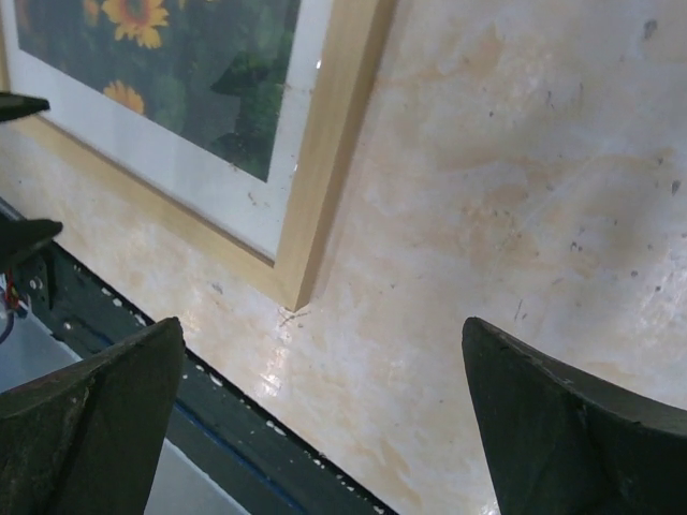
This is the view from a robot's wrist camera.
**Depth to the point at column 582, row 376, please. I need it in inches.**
About 4 in

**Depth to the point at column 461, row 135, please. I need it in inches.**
About 8 in

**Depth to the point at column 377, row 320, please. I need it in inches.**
About 11 in

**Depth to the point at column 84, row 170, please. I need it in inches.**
About 15 in

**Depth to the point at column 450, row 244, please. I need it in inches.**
About 9 in

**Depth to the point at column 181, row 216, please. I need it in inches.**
About 13 in

